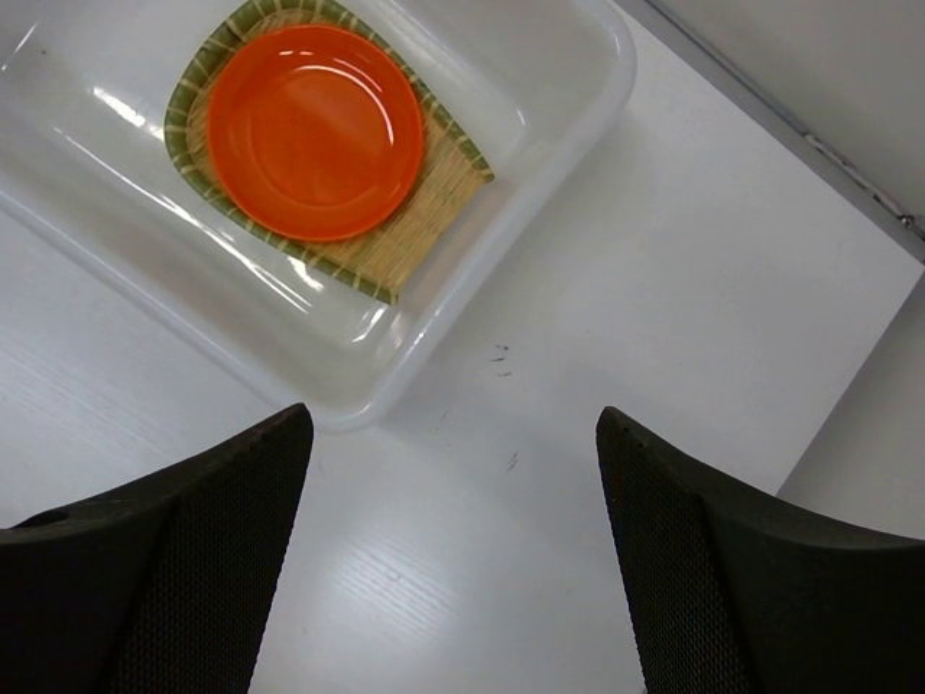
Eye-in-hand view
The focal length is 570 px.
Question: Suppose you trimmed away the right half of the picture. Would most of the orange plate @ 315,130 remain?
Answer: yes

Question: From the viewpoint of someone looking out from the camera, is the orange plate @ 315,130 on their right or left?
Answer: left

